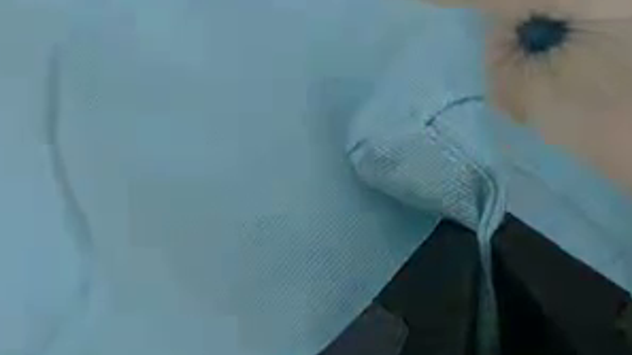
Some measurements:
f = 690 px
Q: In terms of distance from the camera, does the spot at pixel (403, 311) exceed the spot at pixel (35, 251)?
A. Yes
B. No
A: B. No
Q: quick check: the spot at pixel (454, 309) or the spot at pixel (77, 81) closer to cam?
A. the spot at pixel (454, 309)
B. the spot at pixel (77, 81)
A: A. the spot at pixel (454, 309)
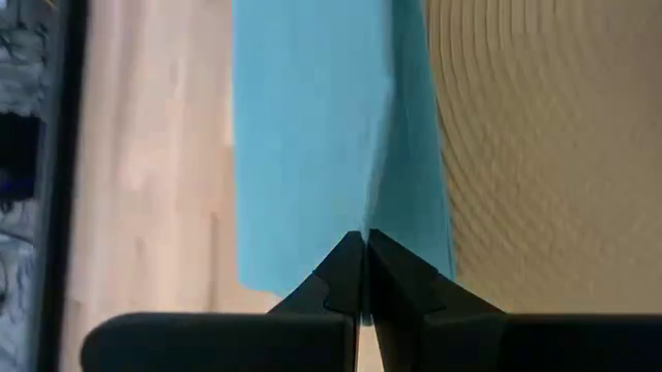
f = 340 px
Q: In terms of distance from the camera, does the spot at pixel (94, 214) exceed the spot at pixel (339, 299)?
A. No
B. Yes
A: B. Yes
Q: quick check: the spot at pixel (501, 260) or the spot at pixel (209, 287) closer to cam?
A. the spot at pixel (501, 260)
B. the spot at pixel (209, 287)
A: A. the spot at pixel (501, 260)
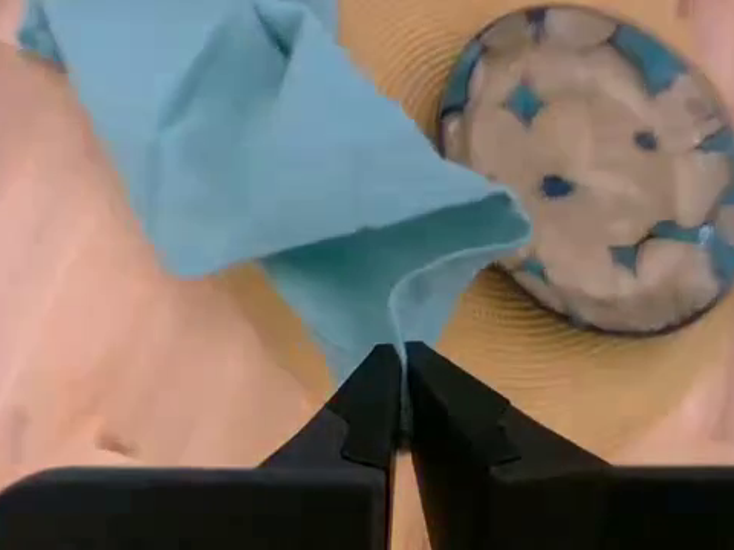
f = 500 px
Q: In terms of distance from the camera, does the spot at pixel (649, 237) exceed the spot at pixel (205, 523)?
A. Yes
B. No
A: A. Yes
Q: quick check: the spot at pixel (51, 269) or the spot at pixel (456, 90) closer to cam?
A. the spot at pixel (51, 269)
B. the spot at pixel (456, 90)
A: A. the spot at pixel (51, 269)
